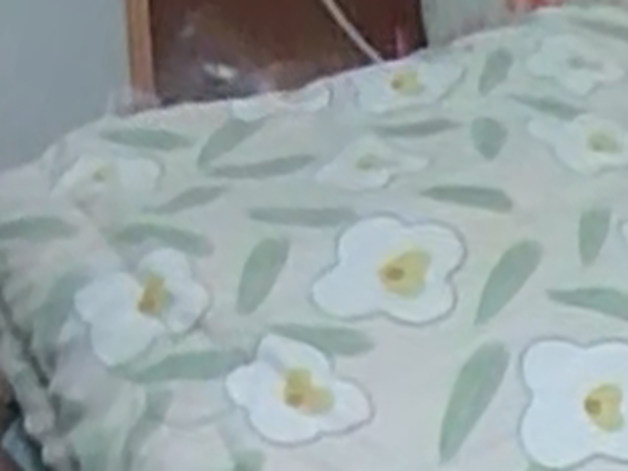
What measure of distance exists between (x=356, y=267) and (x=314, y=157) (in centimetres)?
10.9

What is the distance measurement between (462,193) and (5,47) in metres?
0.550

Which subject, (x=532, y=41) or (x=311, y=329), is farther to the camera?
(x=532, y=41)

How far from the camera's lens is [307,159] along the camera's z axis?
0.822 metres

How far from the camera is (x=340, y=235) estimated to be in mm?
748

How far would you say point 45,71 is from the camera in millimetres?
1188

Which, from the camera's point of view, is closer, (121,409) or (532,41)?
(121,409)

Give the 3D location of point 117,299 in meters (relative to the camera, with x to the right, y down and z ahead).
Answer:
(-0.091, 0.030, 0.722)

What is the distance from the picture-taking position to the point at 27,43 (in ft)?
3.900

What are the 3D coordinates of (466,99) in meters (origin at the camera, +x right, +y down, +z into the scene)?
(0.083, -0.075, 0.866)

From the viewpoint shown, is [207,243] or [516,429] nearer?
[516,429]

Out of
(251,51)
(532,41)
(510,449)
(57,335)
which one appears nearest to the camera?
(510,449)

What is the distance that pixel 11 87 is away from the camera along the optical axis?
48.24 inches

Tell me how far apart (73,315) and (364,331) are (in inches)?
5.36

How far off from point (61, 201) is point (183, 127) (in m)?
0.101

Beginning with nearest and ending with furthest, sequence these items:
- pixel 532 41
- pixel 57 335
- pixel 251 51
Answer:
pixel 57 335 < pixel 532 41 < pixel 251 51

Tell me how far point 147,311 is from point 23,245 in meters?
0.097

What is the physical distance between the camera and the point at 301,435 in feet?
2.143

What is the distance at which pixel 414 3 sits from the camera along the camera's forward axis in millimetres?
1034

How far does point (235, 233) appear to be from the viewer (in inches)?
29.72

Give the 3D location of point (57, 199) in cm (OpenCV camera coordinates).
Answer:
(-13.1, -1.8, 79.6)

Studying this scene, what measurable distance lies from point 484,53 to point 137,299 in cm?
28.8

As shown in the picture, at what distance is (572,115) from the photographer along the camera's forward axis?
0.859 metres
